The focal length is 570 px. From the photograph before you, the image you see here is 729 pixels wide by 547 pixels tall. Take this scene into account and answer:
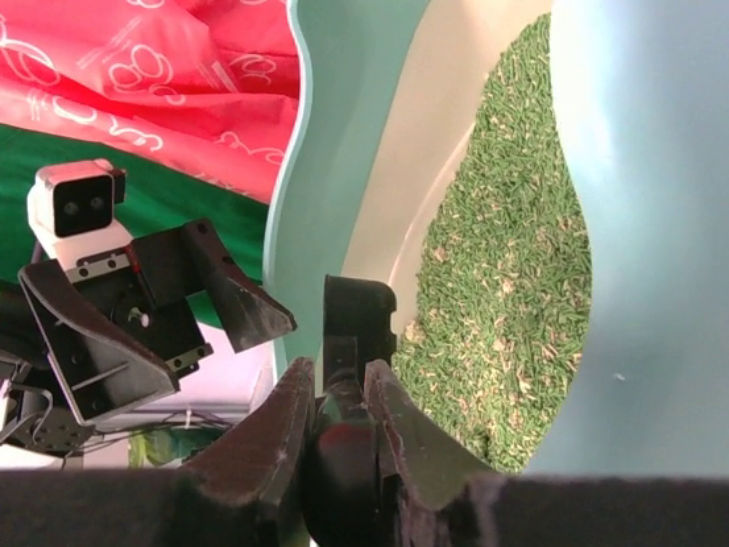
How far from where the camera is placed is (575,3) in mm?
106

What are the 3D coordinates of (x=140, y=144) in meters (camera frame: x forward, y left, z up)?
(0.376, 0.149, 0.086)

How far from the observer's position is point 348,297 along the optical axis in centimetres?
20.3

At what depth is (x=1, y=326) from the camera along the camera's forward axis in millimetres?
378

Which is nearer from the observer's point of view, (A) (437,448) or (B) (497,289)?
(A) (437,448)

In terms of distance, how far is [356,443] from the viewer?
0.105m

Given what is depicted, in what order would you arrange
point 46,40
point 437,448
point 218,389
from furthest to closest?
1. point 218,389
2. point 46,40
3. point 437,448

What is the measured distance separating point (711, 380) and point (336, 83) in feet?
0.915

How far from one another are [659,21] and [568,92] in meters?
0.018

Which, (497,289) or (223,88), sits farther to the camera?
(223,88)

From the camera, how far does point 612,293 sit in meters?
0.112

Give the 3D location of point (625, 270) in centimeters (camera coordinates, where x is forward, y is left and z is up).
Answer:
(10.8, -4.9, 0.0)

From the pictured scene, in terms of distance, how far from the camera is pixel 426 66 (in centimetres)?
36.9

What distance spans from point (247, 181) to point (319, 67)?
4.73 inches

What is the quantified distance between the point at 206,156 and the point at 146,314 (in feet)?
0.383

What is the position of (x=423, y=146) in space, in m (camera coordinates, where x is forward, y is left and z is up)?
(0.399, -0.041, 0.087)

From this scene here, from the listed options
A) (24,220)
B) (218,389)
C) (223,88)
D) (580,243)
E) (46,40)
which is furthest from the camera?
(218,389)

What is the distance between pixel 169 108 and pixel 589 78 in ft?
1.134

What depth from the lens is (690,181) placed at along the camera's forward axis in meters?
0.100

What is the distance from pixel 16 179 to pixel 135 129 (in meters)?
0.188

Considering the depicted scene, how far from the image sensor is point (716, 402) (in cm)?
11.5

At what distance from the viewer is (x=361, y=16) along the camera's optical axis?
324 millimetres

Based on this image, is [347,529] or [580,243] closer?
[347,529]
